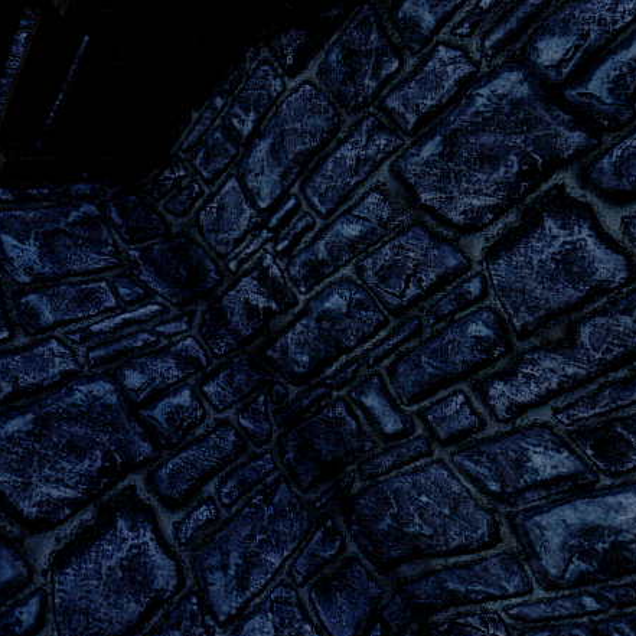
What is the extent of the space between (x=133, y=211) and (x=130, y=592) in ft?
11.3

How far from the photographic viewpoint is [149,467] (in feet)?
11.5

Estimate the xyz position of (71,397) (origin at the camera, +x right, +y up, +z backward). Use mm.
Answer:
(-1842, -581, -3332)

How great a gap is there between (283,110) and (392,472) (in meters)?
3.36

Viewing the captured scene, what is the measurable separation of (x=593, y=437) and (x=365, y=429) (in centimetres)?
173

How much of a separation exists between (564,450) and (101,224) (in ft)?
14.5

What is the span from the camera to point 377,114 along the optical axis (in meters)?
3.53

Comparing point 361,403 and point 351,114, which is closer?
point 351,114

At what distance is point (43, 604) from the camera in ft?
8.72

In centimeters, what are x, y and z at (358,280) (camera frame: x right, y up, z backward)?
(33, 34, -400)

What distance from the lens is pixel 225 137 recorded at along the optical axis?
4.24 meters

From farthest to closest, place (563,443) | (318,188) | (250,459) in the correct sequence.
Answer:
(250,459) → (318,188) → (563,443)

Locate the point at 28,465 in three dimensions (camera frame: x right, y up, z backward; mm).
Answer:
(-1890, -947, -2924)

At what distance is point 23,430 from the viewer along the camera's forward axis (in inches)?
118

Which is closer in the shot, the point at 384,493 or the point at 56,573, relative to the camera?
the point at 56,573

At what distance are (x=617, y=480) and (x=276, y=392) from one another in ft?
9.00

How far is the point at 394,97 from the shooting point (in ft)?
11.3

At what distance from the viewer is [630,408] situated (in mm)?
3324

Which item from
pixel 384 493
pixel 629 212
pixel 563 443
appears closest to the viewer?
pixel 629 212

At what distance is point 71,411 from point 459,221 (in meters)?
3.17

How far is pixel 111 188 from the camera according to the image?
4.69 m

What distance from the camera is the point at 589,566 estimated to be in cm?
376
